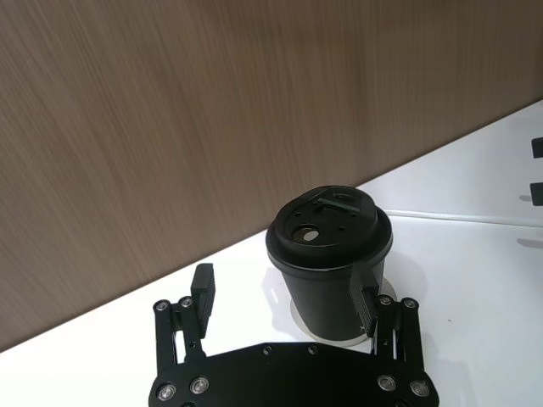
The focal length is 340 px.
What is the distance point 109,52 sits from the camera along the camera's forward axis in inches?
11.45

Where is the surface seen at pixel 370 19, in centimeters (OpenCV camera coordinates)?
(11.7, -21.4, 39.7)

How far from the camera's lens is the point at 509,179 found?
42.6 cm

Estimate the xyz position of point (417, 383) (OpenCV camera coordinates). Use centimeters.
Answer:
(4.6, 5.9, 10.5)

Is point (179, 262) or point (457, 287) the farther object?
point (179, 262)

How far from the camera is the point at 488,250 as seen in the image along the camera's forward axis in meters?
0.316

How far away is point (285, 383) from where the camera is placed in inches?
4.16

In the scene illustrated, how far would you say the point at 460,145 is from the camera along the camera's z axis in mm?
546

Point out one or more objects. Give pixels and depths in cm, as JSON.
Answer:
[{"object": "lid", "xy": [330, 230], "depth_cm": 21.0}]

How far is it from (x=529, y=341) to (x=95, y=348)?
13.90 inches

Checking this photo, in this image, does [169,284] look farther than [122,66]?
Yes

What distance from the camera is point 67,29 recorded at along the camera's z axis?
27.4cm

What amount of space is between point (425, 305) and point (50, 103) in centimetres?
35.8

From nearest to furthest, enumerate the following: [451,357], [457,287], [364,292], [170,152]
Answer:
[364,292] → [451,357] → [457,287] → [170,152]

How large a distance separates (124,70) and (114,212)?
5.36 inches

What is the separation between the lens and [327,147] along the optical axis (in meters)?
0.428

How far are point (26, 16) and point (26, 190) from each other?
0.142m

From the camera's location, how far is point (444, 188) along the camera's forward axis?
43.4cm
